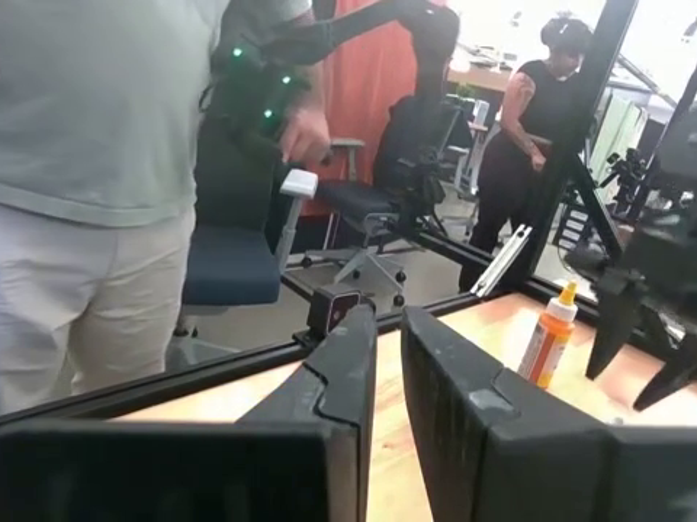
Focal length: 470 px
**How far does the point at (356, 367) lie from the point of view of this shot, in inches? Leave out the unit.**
2.9

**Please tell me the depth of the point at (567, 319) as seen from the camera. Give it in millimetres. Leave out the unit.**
446

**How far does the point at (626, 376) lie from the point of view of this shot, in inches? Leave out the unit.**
24.1

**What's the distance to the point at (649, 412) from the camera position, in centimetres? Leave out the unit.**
52.6

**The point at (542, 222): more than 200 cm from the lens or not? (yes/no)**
no

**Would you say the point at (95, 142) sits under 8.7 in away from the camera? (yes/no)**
no

